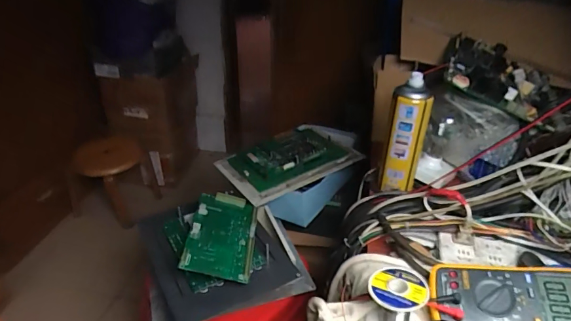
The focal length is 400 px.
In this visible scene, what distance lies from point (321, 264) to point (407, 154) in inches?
16.81

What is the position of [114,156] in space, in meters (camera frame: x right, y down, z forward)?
(-0.635, -0.016, 1.479)

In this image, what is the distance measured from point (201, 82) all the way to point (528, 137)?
1.450 meters

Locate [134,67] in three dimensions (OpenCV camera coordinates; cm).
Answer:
(-54.1, -33.2, 142.4)

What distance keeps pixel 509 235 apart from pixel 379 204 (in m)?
0.195

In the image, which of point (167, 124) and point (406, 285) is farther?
point (167, 124)

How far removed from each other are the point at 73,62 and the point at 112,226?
62.2 centimetres

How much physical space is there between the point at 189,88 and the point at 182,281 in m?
1.017

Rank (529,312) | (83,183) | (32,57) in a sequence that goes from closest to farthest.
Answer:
(529,312)
(32,57)
(83,183)

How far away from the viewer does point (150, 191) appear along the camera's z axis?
1725 millimetres

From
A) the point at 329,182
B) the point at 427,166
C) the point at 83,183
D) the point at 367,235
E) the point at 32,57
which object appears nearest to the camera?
the point at 367,235

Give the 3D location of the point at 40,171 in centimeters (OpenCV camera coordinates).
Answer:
(-85.5, 3.8, 139.0)

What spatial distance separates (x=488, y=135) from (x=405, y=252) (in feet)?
0.999

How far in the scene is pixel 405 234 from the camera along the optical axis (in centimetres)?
61.4

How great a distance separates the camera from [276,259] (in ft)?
2.431

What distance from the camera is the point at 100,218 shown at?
153.6cm

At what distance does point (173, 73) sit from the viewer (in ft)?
4.905

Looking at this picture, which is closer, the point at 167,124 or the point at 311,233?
the point at 311,233

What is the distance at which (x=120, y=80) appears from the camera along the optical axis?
1.459 meters

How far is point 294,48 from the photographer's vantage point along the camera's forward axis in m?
1.537

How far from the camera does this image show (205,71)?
179.6cm

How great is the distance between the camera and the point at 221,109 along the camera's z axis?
1952 mm

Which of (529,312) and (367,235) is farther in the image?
(367,235)
